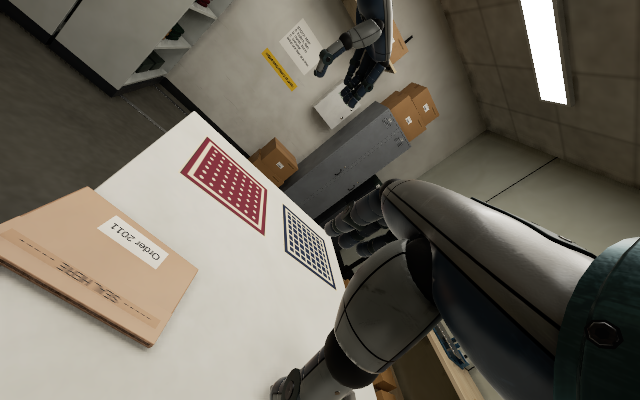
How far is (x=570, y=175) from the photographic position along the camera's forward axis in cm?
249.8

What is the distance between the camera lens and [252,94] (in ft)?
9.502

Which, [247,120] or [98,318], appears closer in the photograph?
[98,318]

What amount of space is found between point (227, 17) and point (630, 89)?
10.878ft

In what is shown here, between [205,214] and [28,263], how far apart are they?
1.061 feet

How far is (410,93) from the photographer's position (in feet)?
9.460

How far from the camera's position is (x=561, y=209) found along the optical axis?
2.358 meters

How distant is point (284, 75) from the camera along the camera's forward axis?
2.839 metres

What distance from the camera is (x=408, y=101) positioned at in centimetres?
279.8

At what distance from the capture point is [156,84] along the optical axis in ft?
8.626

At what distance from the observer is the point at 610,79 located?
5.643ft

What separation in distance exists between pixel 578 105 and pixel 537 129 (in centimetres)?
64.9

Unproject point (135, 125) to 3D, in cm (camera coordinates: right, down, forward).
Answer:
(-145.5, -58.8, 194.8)

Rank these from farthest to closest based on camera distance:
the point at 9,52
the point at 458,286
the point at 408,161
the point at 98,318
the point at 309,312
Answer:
the point at 408,161 > the point at 9,52 > the point at 309,312 > the point at 98,318 > the point at 458,286

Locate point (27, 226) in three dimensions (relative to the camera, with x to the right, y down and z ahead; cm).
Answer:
(-35.0, 3.2, 29.5)

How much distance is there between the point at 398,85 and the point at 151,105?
107.44 inches

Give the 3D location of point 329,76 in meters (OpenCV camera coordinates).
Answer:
(0.112, -1.459, 2.919)

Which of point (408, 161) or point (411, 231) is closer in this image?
point (411, 231)

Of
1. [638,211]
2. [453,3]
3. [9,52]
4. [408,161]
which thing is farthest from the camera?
[408,161]

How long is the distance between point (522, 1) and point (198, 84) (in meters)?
3.022

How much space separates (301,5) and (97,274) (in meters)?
3.042

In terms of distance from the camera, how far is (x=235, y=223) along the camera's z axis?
67.2 centimetres

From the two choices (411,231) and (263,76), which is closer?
(411,231)
